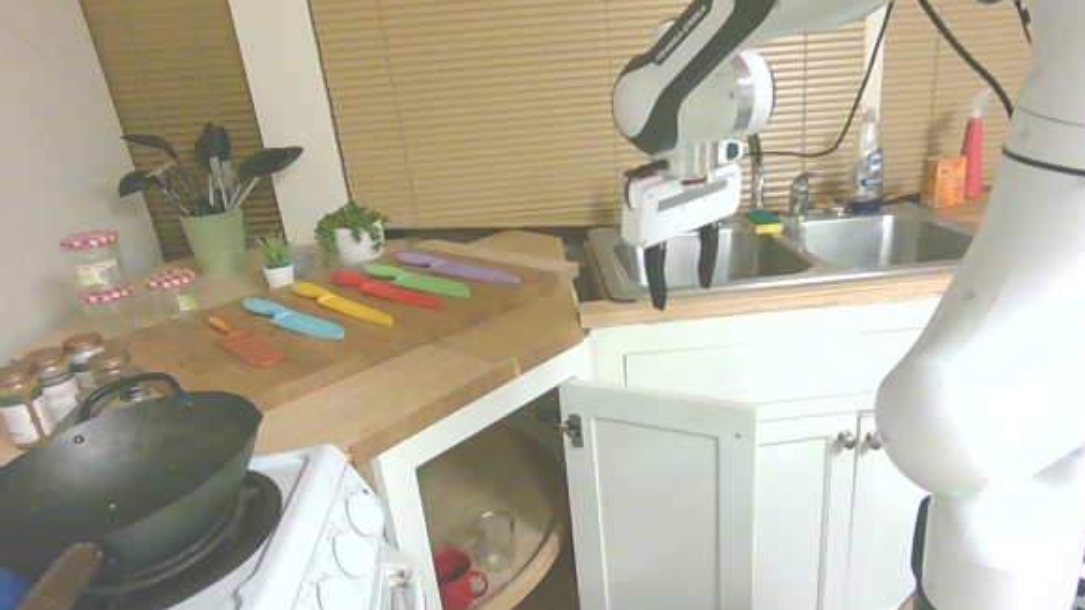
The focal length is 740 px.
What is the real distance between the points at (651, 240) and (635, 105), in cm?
19.8
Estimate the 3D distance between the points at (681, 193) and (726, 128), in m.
0.146
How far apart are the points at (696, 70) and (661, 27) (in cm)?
19.5
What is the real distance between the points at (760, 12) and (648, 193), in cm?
29.4
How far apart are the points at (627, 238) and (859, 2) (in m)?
0.385
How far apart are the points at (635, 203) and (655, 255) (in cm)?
8.3
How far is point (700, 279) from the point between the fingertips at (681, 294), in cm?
4.1
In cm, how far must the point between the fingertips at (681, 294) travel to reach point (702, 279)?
4.2
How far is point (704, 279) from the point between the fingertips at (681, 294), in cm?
4.2
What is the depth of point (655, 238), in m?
0.911
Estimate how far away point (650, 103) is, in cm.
73.8
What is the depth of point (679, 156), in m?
0.884
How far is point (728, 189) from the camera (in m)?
0.981
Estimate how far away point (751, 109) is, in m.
0.785
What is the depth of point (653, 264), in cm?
94.6
